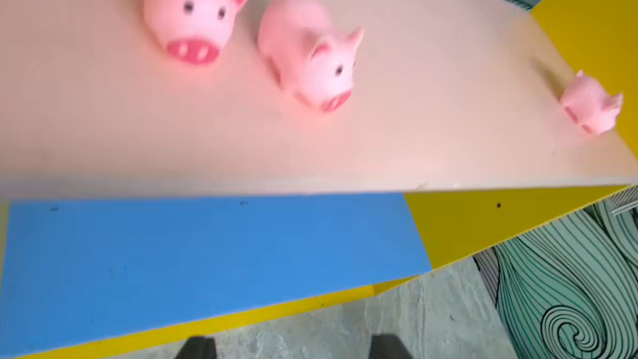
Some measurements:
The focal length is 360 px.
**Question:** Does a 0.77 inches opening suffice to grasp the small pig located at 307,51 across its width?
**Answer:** no

